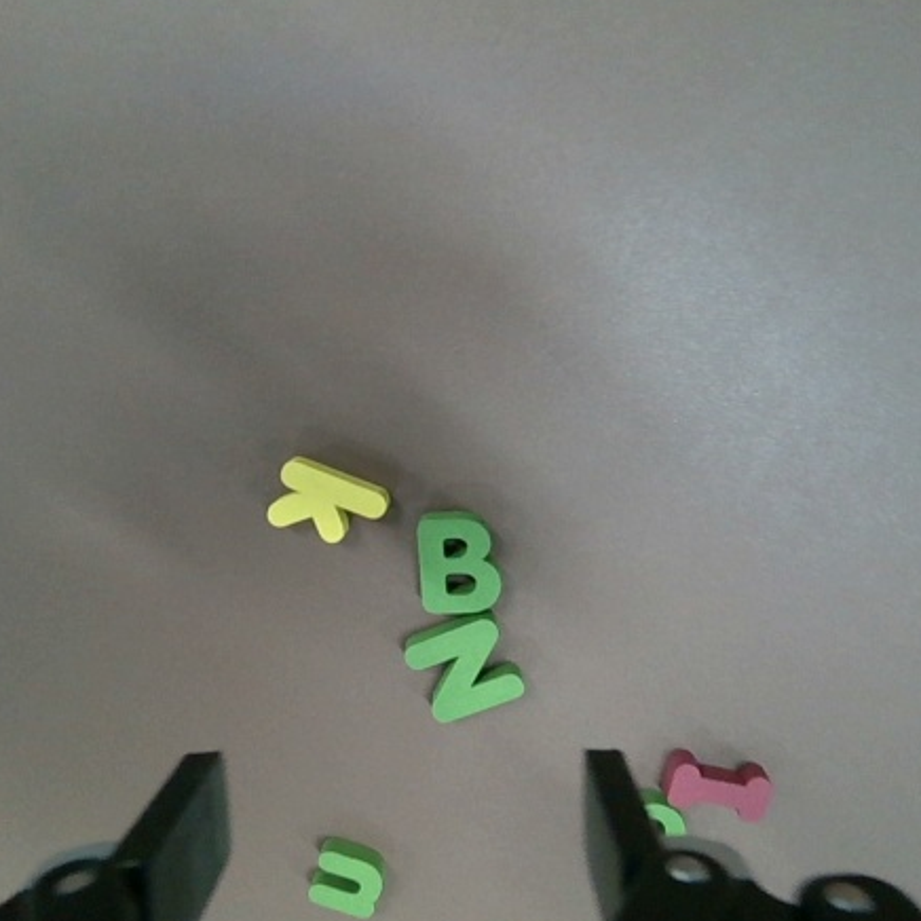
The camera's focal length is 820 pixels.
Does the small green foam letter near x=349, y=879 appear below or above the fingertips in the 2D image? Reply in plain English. In the 2D image, the small green foam letter near x=349, y=879 is below the fingertips.
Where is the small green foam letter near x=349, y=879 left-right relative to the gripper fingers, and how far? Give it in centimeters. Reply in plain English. I need to move sideways to line up with the small green foam letter near x=349, y=879, and the move is 2.7 centimeters to the left.
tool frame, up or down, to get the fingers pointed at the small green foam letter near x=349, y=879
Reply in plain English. In the tool frame, pointing straight at the small green foam letter near x=349, y=879 requires the gripper to move down.
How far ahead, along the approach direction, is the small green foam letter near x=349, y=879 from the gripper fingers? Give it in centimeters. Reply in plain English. Moving straight along its axis, the tool tip reaches the level of the small green foam letter near x=349, y=879 after 11.6 centimeters.
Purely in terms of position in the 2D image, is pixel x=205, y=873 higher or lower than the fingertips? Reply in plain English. Pixel x=205, y=873 is lower in the 2D image.
